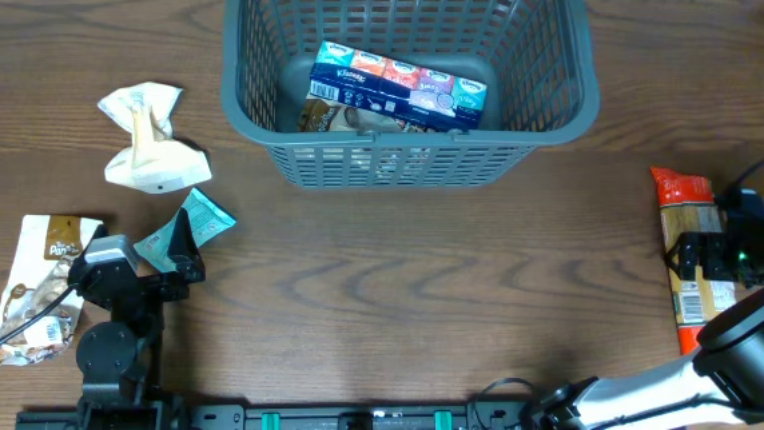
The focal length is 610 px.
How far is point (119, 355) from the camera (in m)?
0.578
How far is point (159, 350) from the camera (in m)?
0.673
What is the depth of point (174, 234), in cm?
70.9
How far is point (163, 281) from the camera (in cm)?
67.4
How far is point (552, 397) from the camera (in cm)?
72.1
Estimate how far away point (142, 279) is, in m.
0.684
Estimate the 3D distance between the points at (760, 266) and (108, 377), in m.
0.752
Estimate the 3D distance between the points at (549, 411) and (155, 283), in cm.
48.5
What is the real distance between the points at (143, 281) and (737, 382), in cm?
57.4
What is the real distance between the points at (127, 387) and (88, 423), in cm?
7.2
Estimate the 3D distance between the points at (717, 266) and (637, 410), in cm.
31.3
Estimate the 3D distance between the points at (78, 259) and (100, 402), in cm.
17.3
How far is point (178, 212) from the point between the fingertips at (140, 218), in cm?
5.2
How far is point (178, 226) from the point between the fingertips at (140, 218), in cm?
6.3
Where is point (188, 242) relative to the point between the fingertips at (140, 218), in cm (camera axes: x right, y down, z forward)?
6.1, 2.9, -1.0
